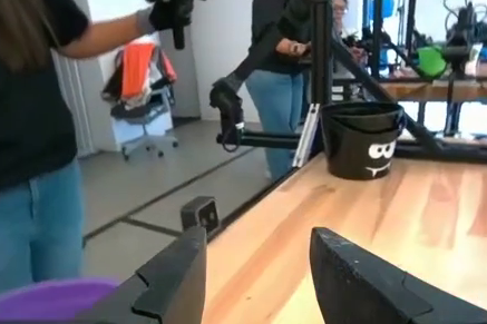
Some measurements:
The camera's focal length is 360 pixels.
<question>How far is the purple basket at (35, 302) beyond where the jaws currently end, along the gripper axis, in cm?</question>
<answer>8.0 cm</answer>
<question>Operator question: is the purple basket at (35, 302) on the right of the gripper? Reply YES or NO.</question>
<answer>NO</answer>
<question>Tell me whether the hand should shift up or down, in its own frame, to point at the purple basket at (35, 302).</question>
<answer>down</answer>
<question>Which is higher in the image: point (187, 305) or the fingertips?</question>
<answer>the fingertips</answer>
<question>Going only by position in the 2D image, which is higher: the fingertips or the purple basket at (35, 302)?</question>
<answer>the fingertips</answer>
